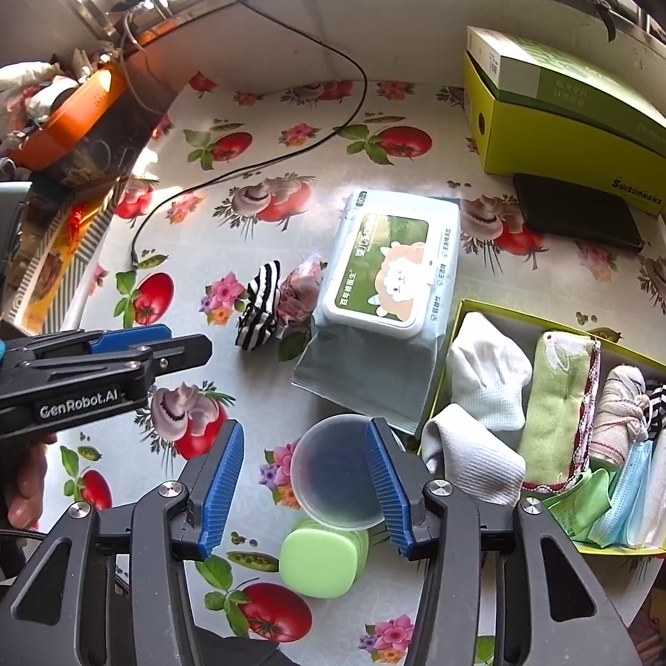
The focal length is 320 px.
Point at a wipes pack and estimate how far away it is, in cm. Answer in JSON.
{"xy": [381, 313], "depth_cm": 18.6}
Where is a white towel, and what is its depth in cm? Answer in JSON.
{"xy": [459, 449], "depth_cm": 16.0}
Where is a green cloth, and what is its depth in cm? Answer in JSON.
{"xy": [563, 355], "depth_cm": 16.6}
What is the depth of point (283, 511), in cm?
23.2
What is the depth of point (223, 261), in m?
0.326
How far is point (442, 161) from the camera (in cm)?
28.7
